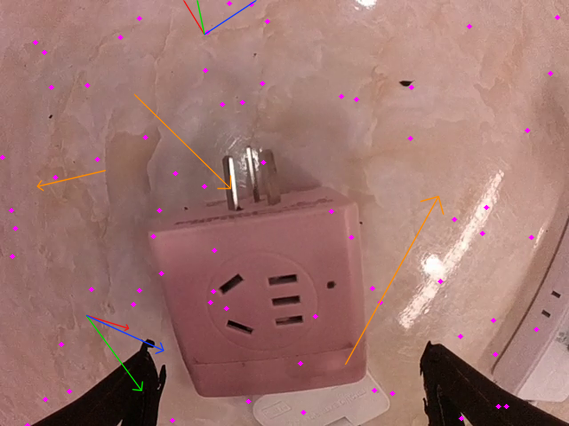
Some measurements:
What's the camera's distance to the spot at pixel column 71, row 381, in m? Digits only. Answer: 0.159
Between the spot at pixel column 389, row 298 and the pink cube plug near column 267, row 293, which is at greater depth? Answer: spot at pixel column 389, row 298
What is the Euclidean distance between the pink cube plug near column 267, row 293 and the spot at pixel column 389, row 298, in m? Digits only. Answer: 0.089
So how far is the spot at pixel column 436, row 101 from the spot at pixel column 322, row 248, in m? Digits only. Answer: 0.102
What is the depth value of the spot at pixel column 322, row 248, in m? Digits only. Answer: 0.082
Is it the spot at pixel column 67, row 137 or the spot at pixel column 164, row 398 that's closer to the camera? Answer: spot at pixel column 67, row 137
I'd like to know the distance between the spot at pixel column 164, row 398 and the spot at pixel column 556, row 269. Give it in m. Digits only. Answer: 0.255
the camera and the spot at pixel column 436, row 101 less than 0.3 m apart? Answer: Yep
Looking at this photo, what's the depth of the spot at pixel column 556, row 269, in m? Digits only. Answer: 0.142
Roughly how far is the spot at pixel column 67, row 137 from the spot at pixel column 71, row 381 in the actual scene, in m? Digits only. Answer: 0.160
